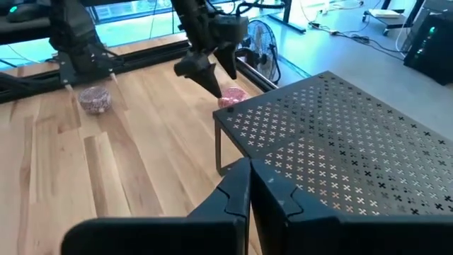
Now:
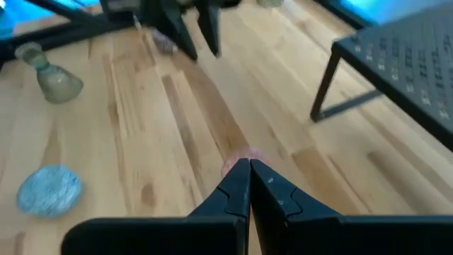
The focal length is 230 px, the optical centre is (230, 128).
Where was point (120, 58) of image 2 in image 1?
[45, 120]
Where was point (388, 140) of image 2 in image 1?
hidden
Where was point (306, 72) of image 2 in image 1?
hidden
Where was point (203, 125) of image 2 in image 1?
[118, 185]
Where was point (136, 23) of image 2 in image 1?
[67, 85]
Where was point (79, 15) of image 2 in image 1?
[3, 79]
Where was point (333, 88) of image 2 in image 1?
hidden
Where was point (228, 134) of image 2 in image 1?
[141, 192]
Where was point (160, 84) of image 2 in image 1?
[81, 145]
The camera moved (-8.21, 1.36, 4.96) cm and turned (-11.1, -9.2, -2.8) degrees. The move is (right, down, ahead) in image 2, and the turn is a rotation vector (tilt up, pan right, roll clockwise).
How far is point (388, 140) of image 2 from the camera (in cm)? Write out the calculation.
Same point in image 1: hidden, so can't triangulate
Depth by eye ~ 31.8 cm
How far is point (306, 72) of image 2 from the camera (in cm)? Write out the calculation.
Same point in image 1: hidden, so can't triangulate
Depth by eye ~ 41.2 cm
